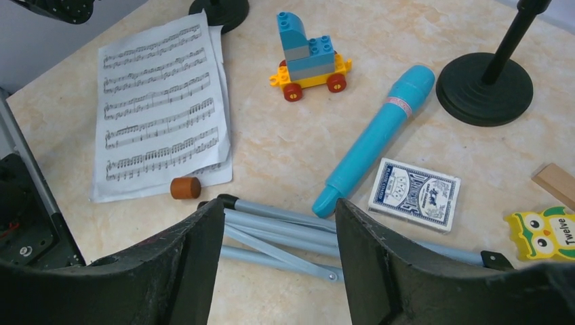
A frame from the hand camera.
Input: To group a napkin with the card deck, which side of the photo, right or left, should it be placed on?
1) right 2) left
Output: 1) right
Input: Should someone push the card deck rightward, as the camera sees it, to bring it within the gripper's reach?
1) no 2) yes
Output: 1) no
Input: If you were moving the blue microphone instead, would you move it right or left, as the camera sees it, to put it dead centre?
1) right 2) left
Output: 2) left
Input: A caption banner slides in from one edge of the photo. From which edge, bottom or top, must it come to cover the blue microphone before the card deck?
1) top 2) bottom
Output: 1) top
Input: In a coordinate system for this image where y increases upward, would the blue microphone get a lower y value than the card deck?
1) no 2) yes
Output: 1) no
